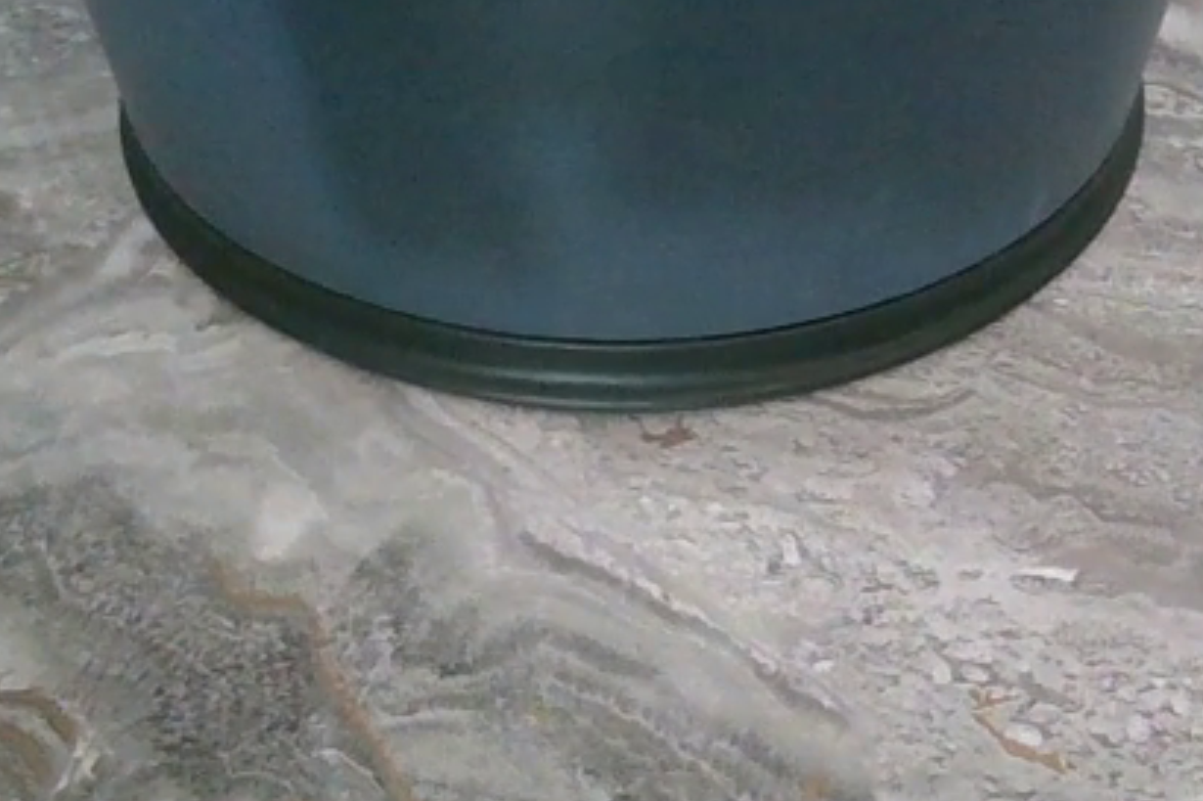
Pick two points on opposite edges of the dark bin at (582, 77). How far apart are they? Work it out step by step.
True size ≈ 18.3 cm
Opposite edges: (118, 77), (1136, 77)
Size in the image = 1136 - 118 = 1018 px
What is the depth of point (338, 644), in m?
0.176
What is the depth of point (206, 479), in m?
0.196
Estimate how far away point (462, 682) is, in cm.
17.2
